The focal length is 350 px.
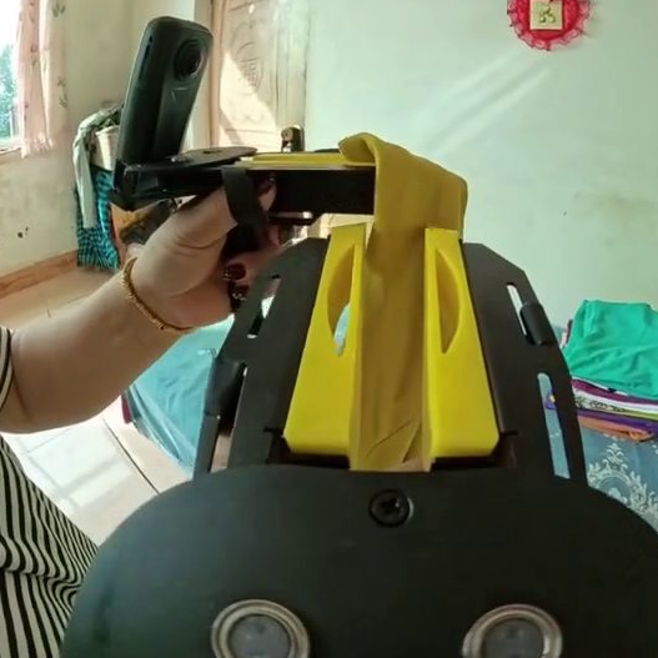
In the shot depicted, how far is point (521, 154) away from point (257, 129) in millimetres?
1462

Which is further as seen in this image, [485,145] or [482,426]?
[485,145]

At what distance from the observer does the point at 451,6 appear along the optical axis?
820 millimetres

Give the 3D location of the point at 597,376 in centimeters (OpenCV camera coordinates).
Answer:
(64.6, 15.5, 71.3)

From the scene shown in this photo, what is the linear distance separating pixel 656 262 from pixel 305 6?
74.09 inches

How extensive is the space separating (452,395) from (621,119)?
48.68 inches

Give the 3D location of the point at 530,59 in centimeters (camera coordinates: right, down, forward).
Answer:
(63.4, -84.5, 77.2)

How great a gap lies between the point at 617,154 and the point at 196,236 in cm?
122.1

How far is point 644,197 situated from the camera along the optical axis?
0.763 metres

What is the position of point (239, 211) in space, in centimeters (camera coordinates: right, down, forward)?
(-4.6, -5.7, 16.8)

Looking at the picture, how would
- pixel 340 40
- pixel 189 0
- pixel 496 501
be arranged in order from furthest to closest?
pixel 189 0
pixel 340 40
pixel 496 501

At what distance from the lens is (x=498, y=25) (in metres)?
0.767

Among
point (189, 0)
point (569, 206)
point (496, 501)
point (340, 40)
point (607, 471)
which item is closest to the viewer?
point (496, 501)

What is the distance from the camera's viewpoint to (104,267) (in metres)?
2.570

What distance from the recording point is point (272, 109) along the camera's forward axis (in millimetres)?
1632

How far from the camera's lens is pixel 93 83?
2.103 m

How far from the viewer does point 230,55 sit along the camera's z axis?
1679 mm

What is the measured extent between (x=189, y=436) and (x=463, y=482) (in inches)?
35.73

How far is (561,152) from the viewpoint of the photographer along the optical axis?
0.872 m

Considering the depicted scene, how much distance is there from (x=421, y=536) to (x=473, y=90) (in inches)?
51.84

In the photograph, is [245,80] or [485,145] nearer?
[485,145]

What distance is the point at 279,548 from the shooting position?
0.050 m

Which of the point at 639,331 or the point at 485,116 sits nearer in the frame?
the point at 639,331
